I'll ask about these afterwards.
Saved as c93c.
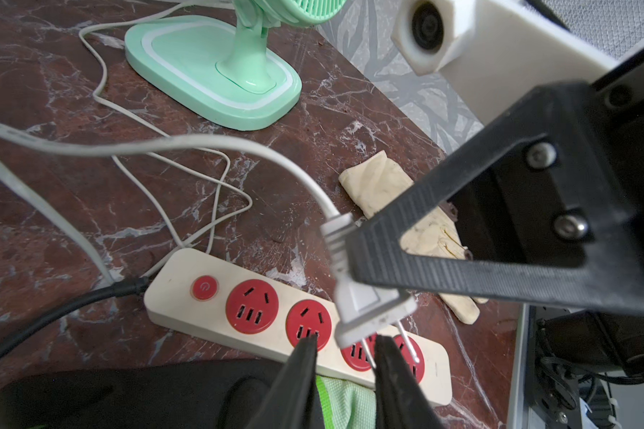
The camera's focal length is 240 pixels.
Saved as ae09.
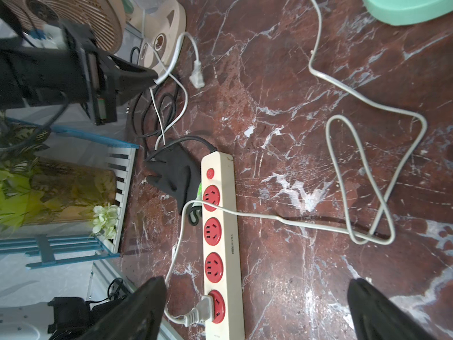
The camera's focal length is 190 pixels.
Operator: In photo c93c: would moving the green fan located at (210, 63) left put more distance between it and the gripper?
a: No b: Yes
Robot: b
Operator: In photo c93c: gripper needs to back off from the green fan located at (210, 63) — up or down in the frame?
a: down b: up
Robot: a
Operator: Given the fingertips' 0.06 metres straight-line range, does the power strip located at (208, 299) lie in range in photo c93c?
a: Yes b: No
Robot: b
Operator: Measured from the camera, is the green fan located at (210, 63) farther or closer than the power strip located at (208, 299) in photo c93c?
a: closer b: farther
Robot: b
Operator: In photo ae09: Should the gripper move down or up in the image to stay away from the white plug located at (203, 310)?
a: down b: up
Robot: b
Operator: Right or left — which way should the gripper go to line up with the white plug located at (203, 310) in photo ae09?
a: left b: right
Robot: a
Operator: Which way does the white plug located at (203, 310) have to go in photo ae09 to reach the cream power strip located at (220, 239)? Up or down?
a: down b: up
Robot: b
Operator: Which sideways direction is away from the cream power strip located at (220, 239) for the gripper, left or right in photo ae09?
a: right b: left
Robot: a
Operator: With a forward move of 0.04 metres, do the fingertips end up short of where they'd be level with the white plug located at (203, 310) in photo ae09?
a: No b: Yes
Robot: b
